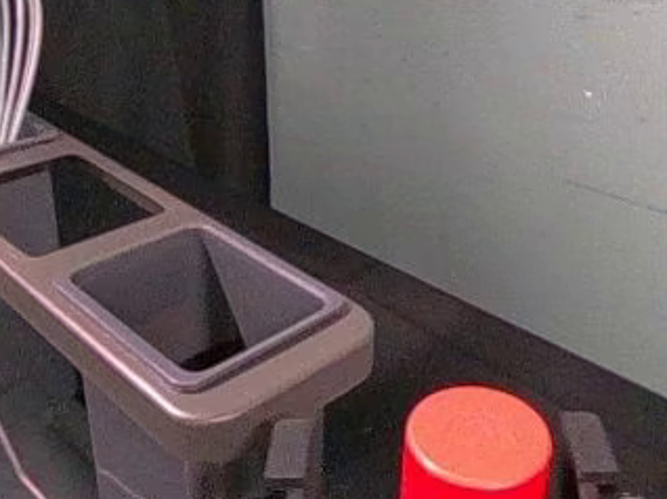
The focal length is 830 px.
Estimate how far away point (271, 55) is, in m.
1.03
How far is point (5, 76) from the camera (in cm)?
30.9
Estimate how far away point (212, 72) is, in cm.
100.4
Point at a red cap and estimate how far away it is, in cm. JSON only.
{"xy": [477, 456], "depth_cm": 15.7}
